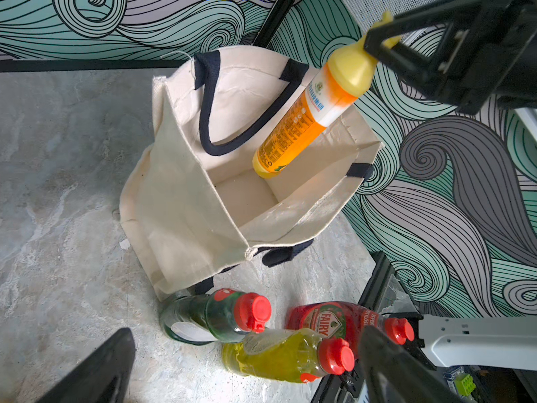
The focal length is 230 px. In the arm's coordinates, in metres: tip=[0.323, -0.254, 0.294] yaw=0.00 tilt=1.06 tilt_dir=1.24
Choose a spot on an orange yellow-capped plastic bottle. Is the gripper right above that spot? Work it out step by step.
Orange yellow-capped plastic bottle: pixel (343, 80)
Spot straight below the gripper: (142, 338)
Gap right in the picture ≈ 0.110 m
Gap up in the picture ≈ 0.221 m
Picture right, in the arm's axes = (cos(yaw), sin(yaw)) = (cos(0.00), sin(0.00)) = (1.000, 0.000)
Picture up, in the arm's axes = (-sin(yaw), cos(yaw)) = (0.000, 1.000)
Move = gap right · picture right + gap up · picture up = 0.110 · (1.000, 0.000) + 0.221 · (0.000, 1.000) = (0.110, 0.221) m
Goal = tip + move = (0.323, -0.254) + (0.110, 0.221) = (0.433, -0.033) m
Length of the move = √(0.110² + 0.221²) = 0.247 m
Lined up (within 0.02 m)? 0.247 ≥ 0.02, so no
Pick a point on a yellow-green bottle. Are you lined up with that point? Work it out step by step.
Yellow-green bottle: pixel (294, 356)
Spot straight below the gripper: (142, 338)
Gap right in the picture ≈ 0.143 m
Gap up in the picture ≈ -0.018 m
Picture right, in the arm's axes = (cos(yaw), sin(yaw)) = (cos(0.00), sin(0.00)) = (1.000, 0.000)
Picture up, in the arm's axes = (-sin(yaw), cos(yaw)) = (0.000, 1.000)
Move = gap right · picture right + gap up · picture up = 0.143 · (1.000, 0.000) + (-0.018) · (0.000, 1.000) = (0.143, -0.018) m
Goal = tip + move = (0.323, -0.254) + (0.143, -0.018) = (0.466, -0.272) m
Length of the move = √(0.143² + (-0.018)²) = 0.144 m
Lined up (within 0.02 m)? 0.144 ≥ 0.02, so no
